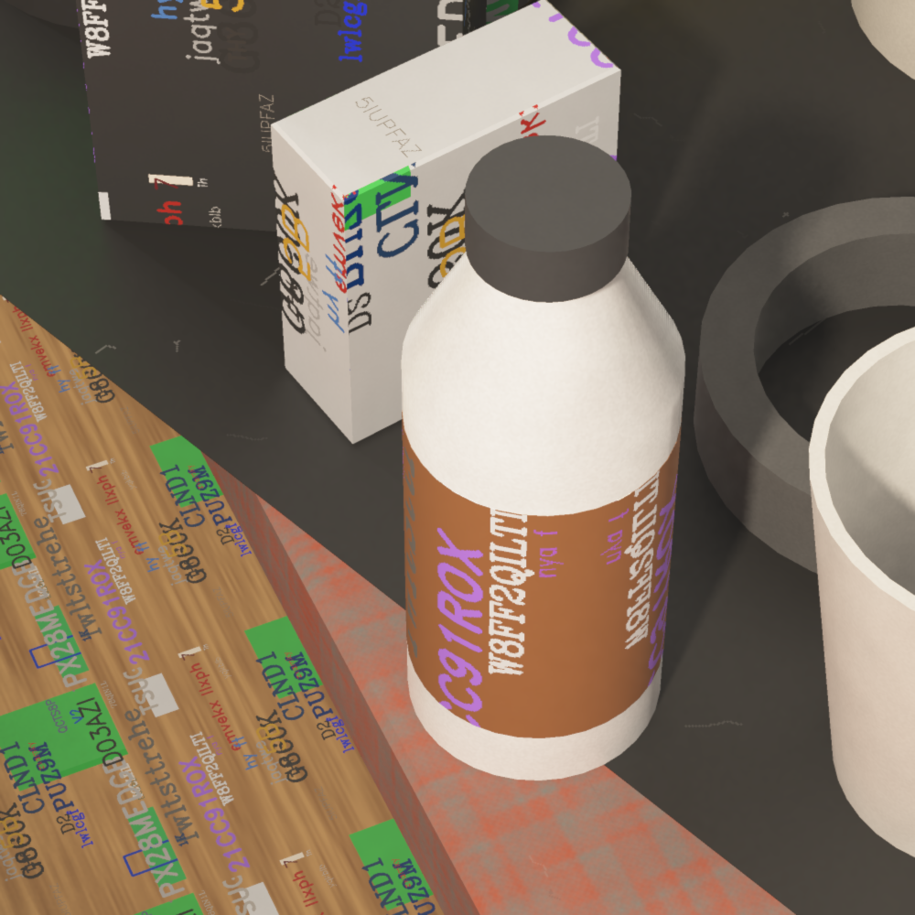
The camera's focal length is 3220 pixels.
Straight-line distance, the surface at 840,572 to the box located at 406,192: 0.140 metres.
In camera coordinates, the box located at 406,192 has a depth of 0.684 metres.
Looking through the camera, the surface at 399,755 is about 0.678 metres away.
The bottle located at 540,472 has a depth from the camera of 0.597 metres.
The surface at 840,572 has a depth from the camera of 0.602 metres.
Seen from the camera, the surface at 255,503 lies at a depth of 0.729 metres.
The scene depth at the surface at 783,342 is 0.753 metres.
